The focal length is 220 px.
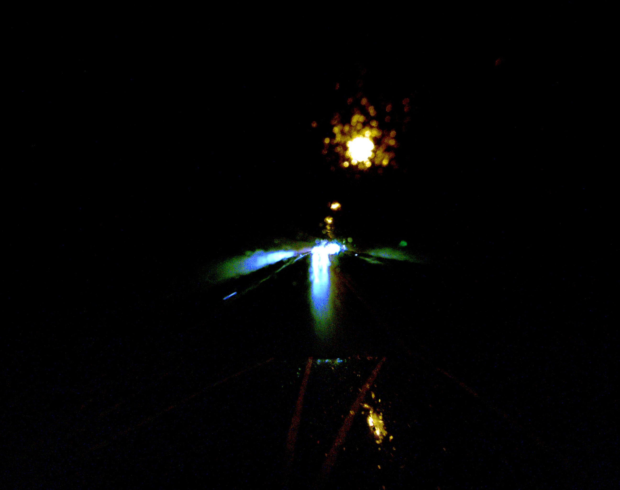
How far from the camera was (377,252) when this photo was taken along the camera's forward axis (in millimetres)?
23773

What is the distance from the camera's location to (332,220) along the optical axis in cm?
3065

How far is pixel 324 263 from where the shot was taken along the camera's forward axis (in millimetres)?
19029

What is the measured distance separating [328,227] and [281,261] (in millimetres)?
22773

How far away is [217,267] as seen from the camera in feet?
27.5

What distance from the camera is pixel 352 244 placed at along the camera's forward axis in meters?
46.1

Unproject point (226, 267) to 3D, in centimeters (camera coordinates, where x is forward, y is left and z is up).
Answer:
(905, 352, -82)

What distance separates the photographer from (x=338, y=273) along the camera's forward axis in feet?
40.8

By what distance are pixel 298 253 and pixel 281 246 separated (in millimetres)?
13108

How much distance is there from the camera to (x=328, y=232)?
59.3 metres

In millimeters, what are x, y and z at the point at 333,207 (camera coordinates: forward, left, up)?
(19509, -1985, 3562)

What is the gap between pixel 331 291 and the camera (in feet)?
26.1

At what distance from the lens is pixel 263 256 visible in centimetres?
1538

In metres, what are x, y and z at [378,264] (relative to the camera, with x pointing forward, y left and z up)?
(17.31, -5.37, -1.35)
